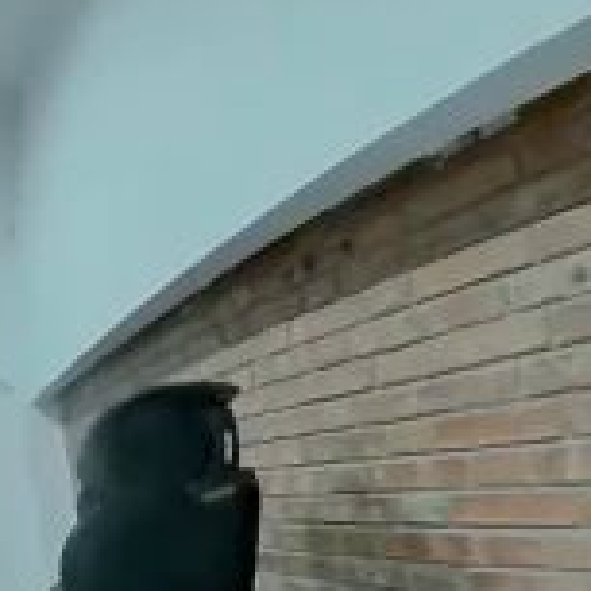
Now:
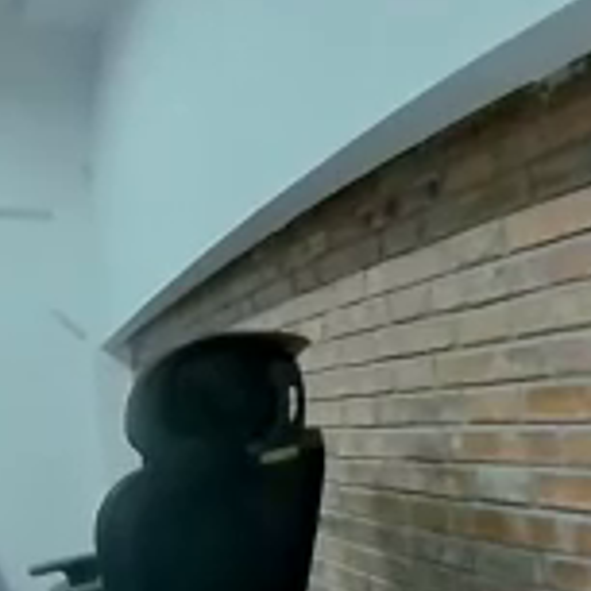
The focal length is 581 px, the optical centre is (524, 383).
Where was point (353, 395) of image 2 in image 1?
[282, 438]
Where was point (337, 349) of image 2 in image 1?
[266, 396]
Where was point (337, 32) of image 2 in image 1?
[255, 108]
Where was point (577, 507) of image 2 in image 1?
[486, 523]
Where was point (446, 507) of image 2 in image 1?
[372, 534]
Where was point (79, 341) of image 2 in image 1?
[8, 398]
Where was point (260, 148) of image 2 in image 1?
[187, 212]
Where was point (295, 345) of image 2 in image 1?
[227, 393]
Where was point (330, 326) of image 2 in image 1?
[257, 374]
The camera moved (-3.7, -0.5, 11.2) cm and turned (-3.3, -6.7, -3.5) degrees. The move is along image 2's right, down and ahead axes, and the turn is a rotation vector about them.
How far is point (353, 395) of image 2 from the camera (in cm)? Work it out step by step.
Same point in image 1: (282, 438)
Lens distortion: too large to triangulate
Depth by eye ~ 110.4 cm
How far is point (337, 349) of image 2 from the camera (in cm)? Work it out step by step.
Same point in image 1: (266, 396)
Lens distortion: too large to triangulate
Depth by eye ~ 113.5 cm
